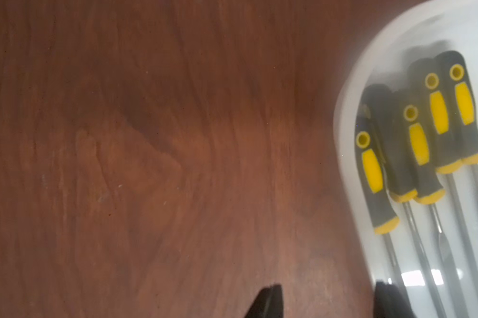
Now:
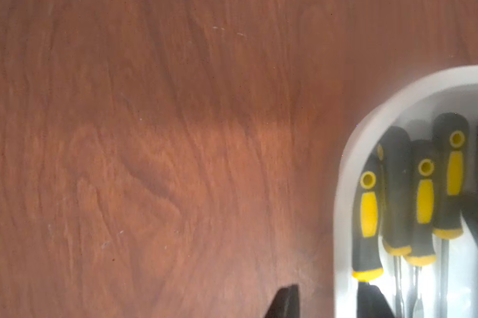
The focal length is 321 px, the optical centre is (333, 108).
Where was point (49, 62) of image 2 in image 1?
[55, 8]
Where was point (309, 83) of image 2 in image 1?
[314, 48]
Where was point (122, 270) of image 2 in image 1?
[118, 226]
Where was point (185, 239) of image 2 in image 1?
[185, 196]
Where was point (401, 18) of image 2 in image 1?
out of view
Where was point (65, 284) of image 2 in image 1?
[56, 239]
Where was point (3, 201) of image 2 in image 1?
out of view
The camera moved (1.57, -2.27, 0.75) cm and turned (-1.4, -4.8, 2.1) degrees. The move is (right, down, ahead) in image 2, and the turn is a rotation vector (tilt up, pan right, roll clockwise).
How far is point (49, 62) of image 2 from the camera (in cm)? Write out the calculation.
Match in image 1: (55, 8)
Lens distortion: small, but non-square pixels can throw off triangulation
Depth by eye ≈ 15.3 cm
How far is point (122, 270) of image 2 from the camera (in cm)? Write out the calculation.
Match in image 1: (118, 226)
Lens distortion: small, but non-square pixels can throw off triangulation
Depth by eye ≈ 16.4 cm
